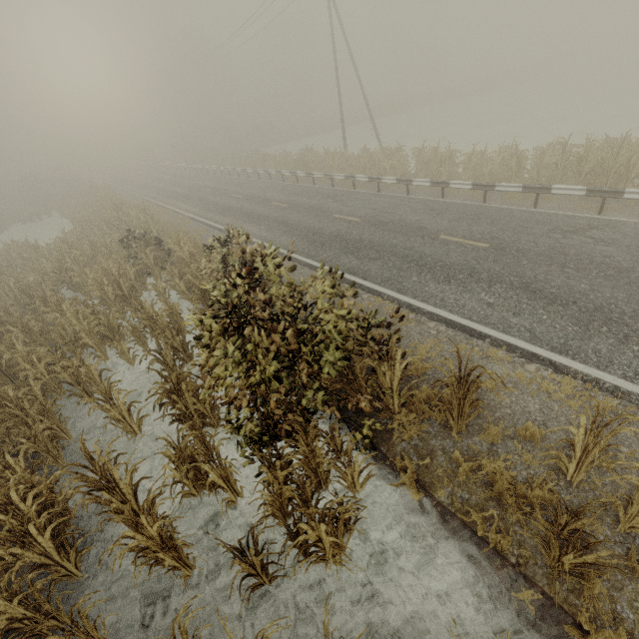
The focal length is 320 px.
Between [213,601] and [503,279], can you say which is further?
[503,279]

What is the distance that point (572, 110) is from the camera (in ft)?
94.1

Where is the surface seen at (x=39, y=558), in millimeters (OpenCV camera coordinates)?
(-4092, 3494, 4668)

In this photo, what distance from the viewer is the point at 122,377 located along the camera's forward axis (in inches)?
372

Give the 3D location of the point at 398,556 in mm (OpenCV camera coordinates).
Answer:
(1187, 3546, 4777)

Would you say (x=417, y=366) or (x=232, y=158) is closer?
(x=417, y=366)

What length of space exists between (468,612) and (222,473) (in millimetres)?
3944

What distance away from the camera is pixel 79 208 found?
27.5m

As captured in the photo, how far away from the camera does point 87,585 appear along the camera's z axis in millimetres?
5160

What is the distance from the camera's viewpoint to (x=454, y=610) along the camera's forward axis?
4195 millimetres

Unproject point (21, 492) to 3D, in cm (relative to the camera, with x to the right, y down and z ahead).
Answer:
(-488, 284, 523)

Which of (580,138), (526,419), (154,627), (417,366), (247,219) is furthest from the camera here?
(580,138)

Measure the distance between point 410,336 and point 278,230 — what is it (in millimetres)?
9964

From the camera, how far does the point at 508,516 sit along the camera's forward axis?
4.36 metres

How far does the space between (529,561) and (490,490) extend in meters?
0.89

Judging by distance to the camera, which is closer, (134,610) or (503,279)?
(134,610)

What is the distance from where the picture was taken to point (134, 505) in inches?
209

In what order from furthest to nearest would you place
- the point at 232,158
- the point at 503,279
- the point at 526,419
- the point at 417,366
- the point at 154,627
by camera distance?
the point at 232,158
the point at 503,279
the point at 417,366
the point at 526,419
the point at 154,627

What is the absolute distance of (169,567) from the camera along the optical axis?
512cm
